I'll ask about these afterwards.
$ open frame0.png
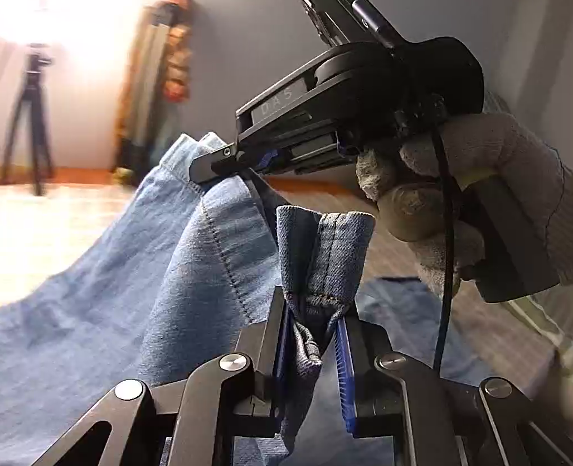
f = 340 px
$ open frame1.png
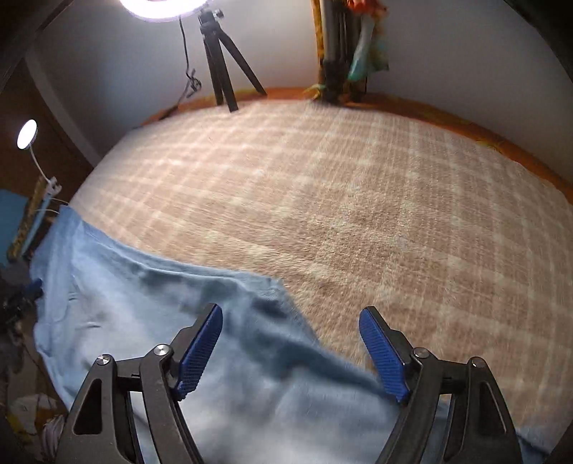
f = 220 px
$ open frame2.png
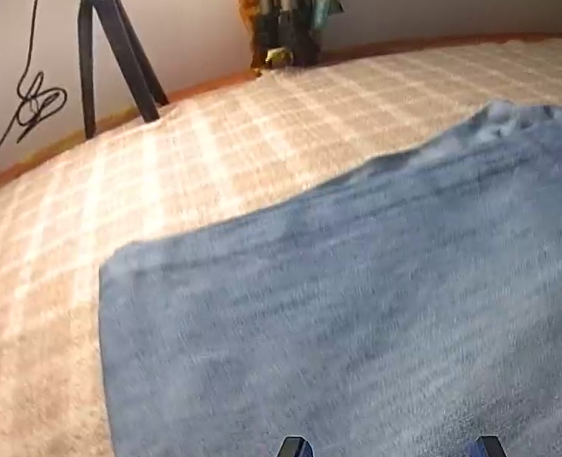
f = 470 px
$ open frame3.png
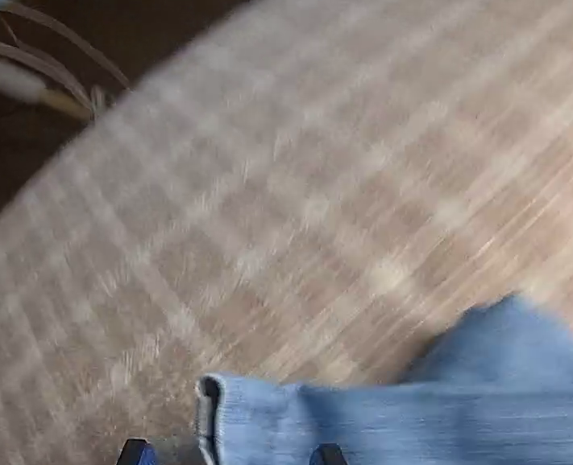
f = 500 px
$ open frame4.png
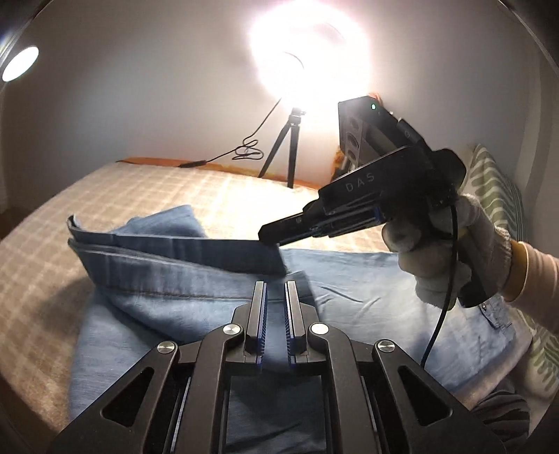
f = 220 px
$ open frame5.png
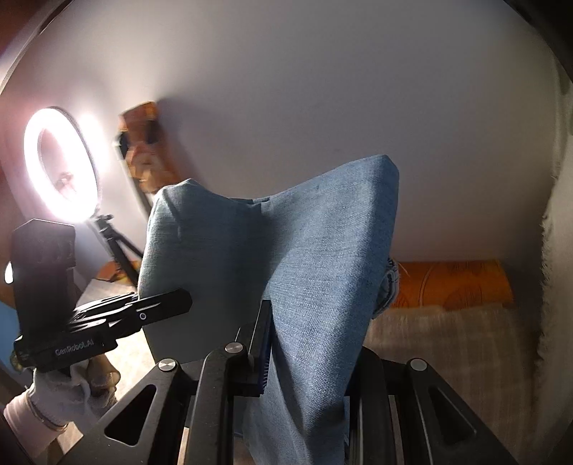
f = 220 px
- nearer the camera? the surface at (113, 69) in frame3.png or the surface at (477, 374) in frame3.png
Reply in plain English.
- The surface at (477, 374) in frame3.png is nearer the lens.
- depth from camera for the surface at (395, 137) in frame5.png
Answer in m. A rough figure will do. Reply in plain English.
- 0.19 metres.
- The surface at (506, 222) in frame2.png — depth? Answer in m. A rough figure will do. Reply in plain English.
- The depth is 0.17 metres.
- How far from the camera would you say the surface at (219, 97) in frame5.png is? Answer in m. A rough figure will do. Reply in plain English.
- Roughly 0.21 metres.
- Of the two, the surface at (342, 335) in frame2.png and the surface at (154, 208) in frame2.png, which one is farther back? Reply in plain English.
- The surface at (154, 208) in frame2.png is further.
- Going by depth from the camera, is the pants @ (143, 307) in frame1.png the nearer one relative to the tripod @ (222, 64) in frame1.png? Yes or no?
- yes
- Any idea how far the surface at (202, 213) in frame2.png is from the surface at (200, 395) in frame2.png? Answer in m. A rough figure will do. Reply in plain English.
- It's about 0.14 metres.
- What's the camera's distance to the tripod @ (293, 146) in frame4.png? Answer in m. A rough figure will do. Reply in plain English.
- Around 0.51 metres.
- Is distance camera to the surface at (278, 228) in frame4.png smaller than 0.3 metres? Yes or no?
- yes
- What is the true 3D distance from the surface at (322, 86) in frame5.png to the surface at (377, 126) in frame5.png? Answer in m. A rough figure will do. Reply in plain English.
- roughly 0.07 metres
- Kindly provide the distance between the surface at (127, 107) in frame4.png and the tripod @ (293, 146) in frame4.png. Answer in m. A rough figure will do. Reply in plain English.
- About 0.48 metres.
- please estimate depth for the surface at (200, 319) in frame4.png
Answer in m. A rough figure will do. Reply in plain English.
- Estimated at 0.12 metres.
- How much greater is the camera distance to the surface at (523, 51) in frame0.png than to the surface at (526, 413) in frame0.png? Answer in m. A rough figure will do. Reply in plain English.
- Around 0.74 metres deeper.
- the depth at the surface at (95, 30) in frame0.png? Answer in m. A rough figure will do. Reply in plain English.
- I'd say 0.40 metres.
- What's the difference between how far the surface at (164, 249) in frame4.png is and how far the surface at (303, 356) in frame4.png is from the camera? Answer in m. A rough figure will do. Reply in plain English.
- The surface at (164, 249) in frame4.png is 0.09 metres farther back.
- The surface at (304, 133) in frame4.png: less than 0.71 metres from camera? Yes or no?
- yes
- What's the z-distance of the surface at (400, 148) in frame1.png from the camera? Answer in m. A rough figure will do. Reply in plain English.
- Close to 0.19 metres.
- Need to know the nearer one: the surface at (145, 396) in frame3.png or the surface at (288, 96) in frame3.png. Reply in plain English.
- It looks like the surface at (145, 396) in frame3.png is nearer.
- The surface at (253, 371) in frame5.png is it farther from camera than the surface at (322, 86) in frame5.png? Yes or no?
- no
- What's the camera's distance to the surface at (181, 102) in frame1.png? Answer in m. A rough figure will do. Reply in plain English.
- About 0.45 metres.
